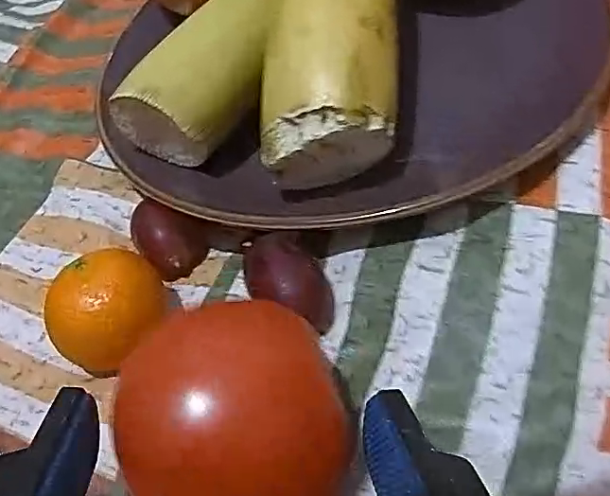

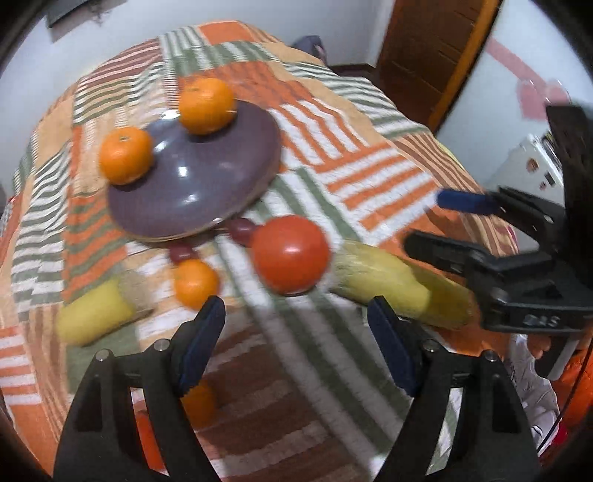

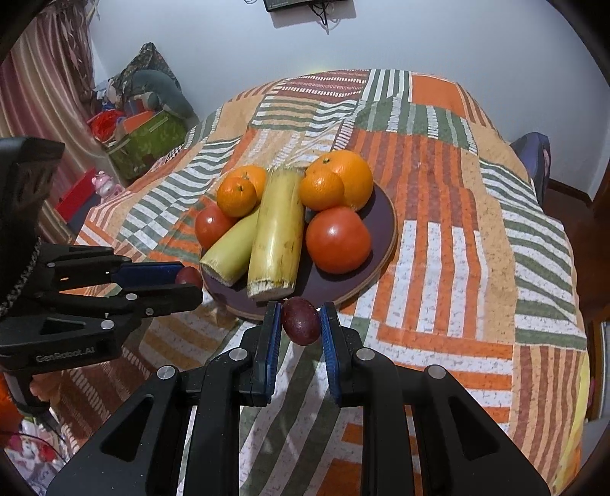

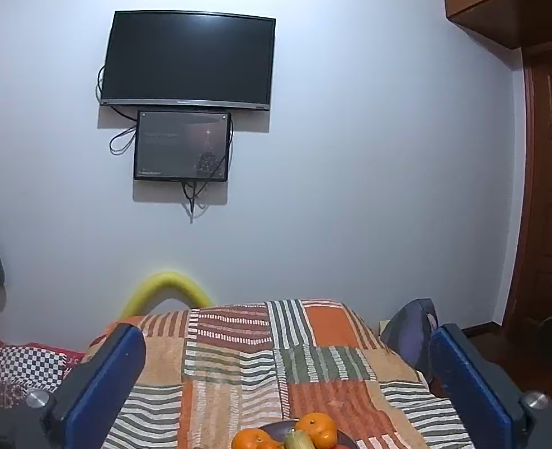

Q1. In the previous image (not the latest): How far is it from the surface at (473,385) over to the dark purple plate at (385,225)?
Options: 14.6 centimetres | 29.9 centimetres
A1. 14.6 centimetres

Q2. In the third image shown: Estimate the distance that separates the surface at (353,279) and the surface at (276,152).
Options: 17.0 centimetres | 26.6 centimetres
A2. 26.6 centimetres

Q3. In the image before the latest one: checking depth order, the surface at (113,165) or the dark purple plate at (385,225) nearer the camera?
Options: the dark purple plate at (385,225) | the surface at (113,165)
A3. the dark purple plate at (385,225)

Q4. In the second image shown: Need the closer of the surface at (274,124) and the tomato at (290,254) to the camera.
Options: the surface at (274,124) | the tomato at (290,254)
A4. the tomato at (290,254)

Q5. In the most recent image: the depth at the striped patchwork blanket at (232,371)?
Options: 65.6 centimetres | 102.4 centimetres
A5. 65.6 centimetres

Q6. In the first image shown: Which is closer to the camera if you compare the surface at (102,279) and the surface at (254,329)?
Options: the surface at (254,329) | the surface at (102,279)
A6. the surface at (254,329)

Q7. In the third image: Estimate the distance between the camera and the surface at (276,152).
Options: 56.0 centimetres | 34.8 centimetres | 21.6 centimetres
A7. 34.8 centimetres

